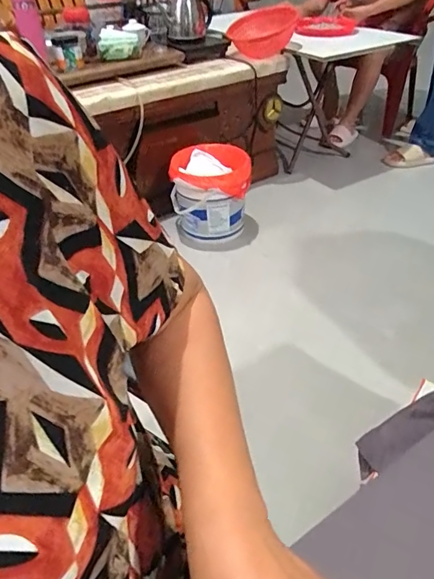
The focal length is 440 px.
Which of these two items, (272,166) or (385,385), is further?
(272,166)

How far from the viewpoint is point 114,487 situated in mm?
229

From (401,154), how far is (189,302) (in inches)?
78.49

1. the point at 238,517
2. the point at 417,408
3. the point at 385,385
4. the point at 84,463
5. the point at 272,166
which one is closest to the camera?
the point at 84,463

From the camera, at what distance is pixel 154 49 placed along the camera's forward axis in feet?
5.70

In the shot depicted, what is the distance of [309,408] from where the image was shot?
1138mm

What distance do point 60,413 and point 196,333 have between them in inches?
6.67

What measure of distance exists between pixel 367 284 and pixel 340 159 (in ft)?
2.67

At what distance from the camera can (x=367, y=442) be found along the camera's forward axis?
0.77m

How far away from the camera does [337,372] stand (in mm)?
1119

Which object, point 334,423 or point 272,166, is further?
point 272,166

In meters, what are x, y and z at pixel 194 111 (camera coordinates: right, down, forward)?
(-0.094, -0.739, 1.814)

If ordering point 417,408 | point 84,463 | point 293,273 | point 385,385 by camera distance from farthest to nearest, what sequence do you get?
point 293,273
point 385,385
point 417,408
point 84,463

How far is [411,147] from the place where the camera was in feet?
6.89

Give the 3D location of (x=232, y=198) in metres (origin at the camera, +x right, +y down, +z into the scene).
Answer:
(0.056, -0.322, 1.546)

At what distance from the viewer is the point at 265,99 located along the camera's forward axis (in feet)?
6.20

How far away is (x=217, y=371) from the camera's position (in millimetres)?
360

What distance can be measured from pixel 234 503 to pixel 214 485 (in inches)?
0.66

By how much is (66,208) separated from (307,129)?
234.0 centimetres

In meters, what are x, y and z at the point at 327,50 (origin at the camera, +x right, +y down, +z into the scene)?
(0.414, -0.892, 1.633)

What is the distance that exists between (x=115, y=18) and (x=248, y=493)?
2.19m

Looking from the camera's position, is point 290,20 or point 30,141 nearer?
point 30,141

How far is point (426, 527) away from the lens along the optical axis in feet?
1.10
